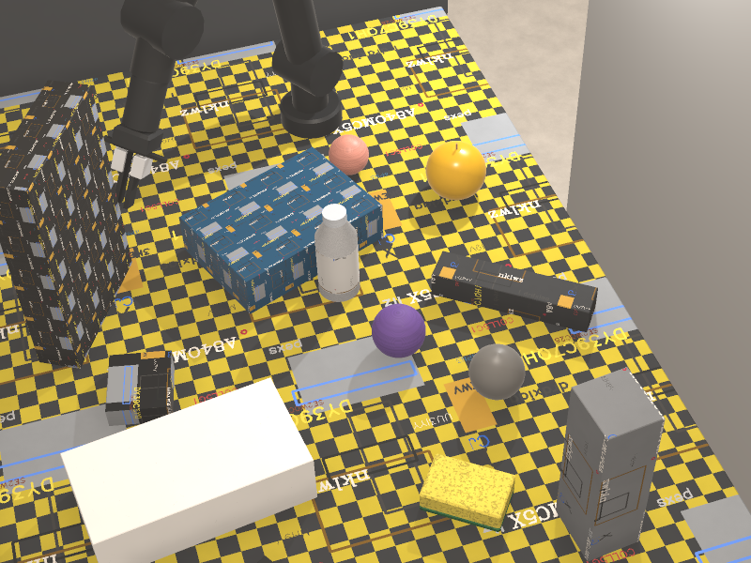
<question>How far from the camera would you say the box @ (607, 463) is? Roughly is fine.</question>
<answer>1.3 m</answer>
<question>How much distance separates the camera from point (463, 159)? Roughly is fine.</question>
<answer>1.8 m</answer>
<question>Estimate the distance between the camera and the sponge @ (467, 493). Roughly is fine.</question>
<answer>1.4 m</answer>
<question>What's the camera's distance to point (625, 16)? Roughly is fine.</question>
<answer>2.1 m</answer>
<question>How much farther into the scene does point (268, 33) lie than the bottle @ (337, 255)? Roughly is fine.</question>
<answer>0.4 m</answer>
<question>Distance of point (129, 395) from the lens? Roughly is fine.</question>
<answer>1.6 m</answer>
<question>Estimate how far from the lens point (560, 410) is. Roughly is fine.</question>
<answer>1.6 m</answer>
